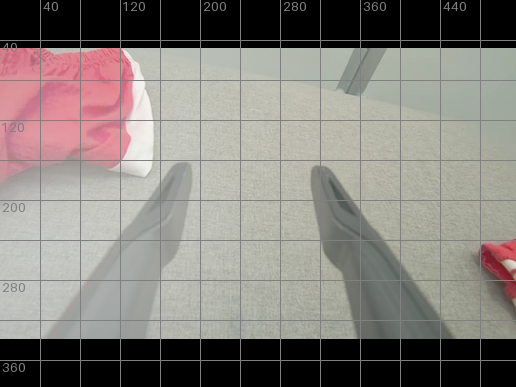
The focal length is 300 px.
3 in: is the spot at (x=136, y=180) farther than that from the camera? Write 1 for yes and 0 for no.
1
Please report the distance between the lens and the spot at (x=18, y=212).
6.4 in
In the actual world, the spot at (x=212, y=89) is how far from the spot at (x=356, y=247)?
10.9 in
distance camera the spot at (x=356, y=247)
3.0 in
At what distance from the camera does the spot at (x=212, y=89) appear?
12.2 in
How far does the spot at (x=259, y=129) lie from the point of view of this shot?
10.8 in
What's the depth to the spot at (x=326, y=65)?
26.1 in
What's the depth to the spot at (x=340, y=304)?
7.2 in
